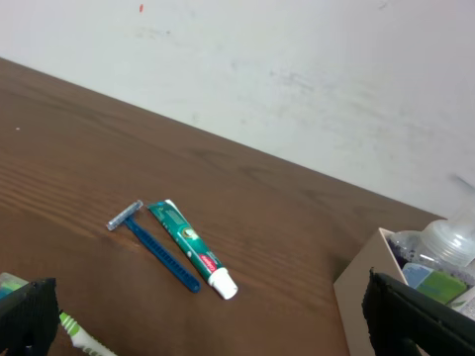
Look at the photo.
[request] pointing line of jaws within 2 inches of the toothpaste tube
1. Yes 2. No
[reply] 2
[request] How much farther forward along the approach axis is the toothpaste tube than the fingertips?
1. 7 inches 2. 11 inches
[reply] 1
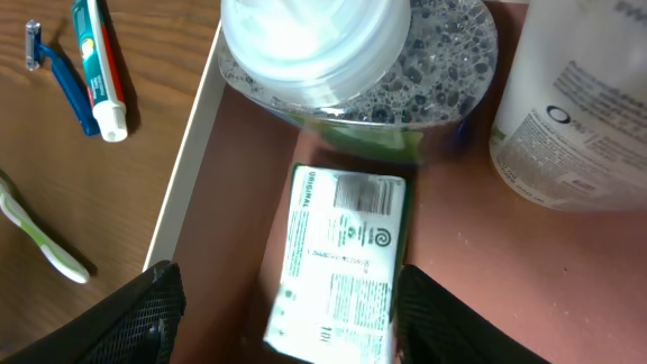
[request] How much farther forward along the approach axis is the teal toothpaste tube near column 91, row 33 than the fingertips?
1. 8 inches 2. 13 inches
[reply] 1
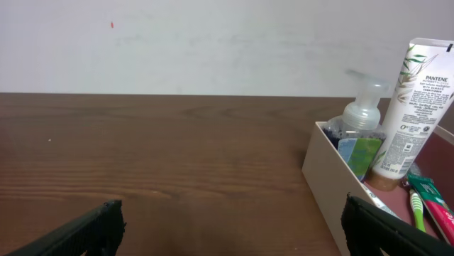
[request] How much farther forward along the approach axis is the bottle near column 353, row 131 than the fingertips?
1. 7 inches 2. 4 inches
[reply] 1
